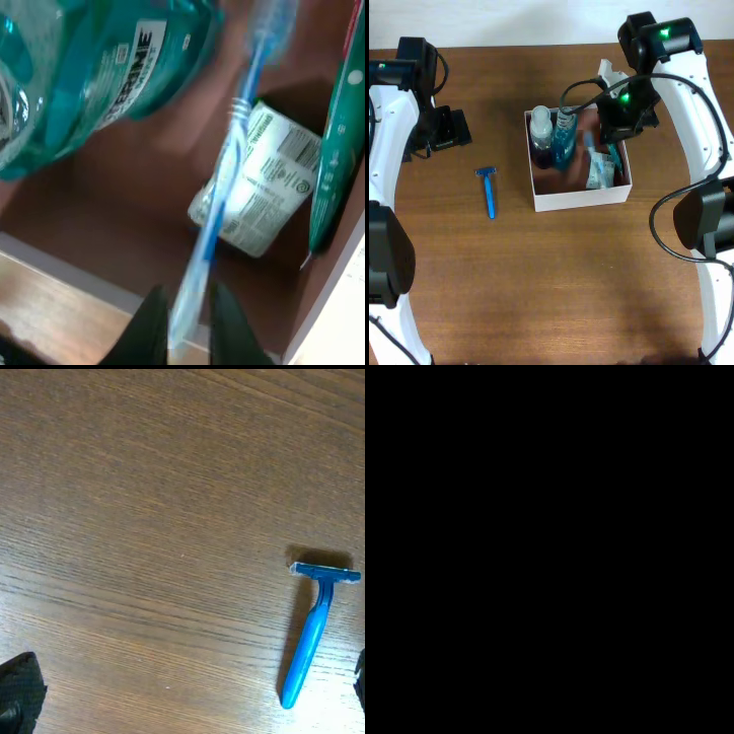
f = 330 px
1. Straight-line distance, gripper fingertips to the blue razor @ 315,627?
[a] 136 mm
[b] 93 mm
a
